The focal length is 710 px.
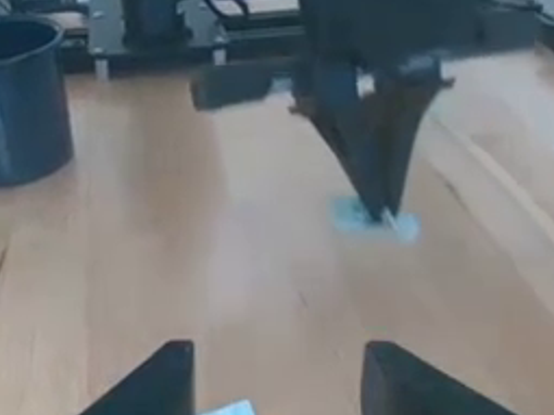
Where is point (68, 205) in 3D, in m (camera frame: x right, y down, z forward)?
(-0.140, -0.001, 0.463)

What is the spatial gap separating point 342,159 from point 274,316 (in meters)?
0.093

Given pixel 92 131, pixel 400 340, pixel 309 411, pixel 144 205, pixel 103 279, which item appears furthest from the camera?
pixel 92 131

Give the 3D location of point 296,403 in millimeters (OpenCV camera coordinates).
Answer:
(9, 89, 314)

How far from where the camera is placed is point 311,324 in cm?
36.0

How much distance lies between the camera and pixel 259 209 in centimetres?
45.7

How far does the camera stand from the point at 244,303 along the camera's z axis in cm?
37.6

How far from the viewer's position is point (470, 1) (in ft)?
1.054

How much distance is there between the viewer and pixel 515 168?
505 millimetres

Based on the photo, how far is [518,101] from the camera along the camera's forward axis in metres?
0.603

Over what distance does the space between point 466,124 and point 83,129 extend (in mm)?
304

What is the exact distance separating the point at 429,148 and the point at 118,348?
0.290m

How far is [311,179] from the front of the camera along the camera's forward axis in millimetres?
493

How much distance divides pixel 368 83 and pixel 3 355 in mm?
228

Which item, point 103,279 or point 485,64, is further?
point 485,64

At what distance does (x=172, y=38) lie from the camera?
26.23 inches

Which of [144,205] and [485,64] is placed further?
[485,64]

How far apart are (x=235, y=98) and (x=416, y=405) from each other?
0.274m

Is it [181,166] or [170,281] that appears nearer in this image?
[170,281]

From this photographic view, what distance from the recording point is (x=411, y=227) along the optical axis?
44.2 cm

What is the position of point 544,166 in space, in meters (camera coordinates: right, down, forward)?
(0.185, -0.028, 0.508)

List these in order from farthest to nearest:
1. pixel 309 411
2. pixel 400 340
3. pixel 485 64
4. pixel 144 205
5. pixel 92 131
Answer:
pixel 485 64
pixel 92 131
pixel 144 205
pixel 400 340
pixel 309 411

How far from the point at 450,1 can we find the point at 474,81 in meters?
0.334
